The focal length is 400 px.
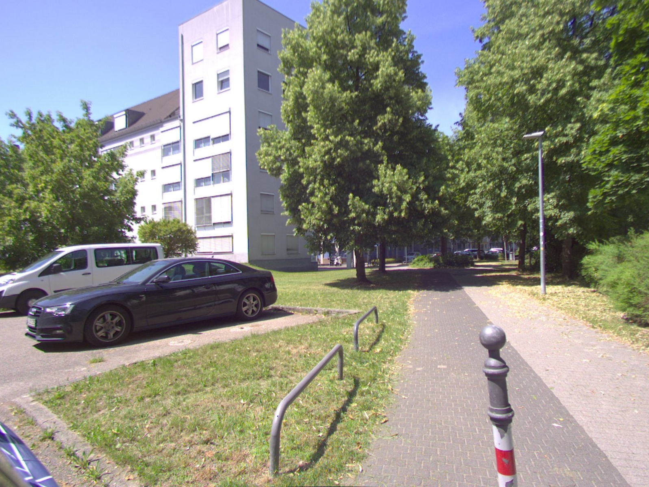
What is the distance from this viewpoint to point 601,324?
7078 millimetres

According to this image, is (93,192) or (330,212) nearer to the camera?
(330,212)

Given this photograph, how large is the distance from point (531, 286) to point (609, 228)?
22.8 feet

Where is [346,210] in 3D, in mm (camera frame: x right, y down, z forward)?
(810, -1185, 14984)

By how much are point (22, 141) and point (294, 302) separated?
55.2 ft

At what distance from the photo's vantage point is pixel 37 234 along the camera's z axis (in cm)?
2051

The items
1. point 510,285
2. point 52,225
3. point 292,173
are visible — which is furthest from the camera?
point 52,225

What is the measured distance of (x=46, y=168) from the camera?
21.4 m

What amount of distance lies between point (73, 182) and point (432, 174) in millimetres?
16070

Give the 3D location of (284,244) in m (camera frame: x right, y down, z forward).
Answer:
(-3.21, 0.09, 32.31)

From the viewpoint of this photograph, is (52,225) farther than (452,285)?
Yes

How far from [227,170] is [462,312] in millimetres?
24996

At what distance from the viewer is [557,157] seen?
14.2m

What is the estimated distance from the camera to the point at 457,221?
1453cm

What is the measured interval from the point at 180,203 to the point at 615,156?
3127cm

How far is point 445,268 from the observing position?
28875 mm

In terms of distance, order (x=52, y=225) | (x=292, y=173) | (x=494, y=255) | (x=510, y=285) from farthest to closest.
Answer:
(x=494, y=255) > (x=52, y=225) > (x=292, y=173) > (x=510, y=285)

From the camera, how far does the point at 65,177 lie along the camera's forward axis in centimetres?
1849

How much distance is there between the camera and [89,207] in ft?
63.4

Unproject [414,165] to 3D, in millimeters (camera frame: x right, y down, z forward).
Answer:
(3568, -3005, 15971)

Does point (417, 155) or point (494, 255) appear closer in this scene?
point (417, 155)

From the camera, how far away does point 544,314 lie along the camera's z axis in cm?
836

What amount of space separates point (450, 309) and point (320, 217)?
6.23 metres
